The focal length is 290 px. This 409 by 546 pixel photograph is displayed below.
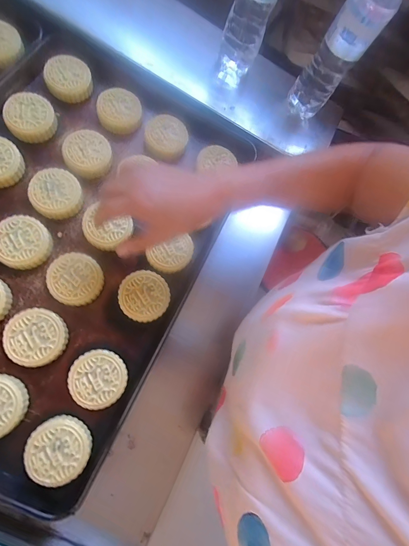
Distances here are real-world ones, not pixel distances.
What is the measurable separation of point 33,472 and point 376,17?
0.713m

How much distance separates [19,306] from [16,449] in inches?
7.25

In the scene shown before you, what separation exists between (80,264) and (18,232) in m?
0.092

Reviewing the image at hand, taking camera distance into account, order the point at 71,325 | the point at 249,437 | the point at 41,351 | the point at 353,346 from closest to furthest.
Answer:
the point at 353,346 < the point at 249,437 < the point at 41,351 < the point at 71,325

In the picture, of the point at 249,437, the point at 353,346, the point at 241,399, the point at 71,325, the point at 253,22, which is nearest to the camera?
the point at 353,346

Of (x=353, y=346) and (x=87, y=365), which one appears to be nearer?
(x=353, y=346)

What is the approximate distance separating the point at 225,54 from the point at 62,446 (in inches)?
24.97

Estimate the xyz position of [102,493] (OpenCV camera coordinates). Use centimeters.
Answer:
(-13.4, 29.0, 38.0)

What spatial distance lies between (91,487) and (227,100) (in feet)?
2.024

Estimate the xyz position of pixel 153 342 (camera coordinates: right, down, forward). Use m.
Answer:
(-0.074, 0.101, 0.421)

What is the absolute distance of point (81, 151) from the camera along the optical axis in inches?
17.19

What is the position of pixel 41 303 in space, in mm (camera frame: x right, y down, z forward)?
(-226, 43, 401)

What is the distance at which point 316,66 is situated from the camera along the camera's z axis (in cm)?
46.9

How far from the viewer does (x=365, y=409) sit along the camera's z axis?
0.189 m

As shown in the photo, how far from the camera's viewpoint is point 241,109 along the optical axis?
1.673 ft

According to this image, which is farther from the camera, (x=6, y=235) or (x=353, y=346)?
(x=6, y=235)

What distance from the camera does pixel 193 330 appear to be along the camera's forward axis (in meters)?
0.506

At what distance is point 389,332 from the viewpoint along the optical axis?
0.619ft

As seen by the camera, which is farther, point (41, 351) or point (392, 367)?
point (41, 351)

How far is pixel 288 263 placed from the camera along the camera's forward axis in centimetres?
95.1

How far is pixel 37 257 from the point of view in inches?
15.63

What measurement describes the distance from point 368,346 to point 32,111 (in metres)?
0.528

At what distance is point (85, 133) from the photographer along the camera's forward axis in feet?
1.466
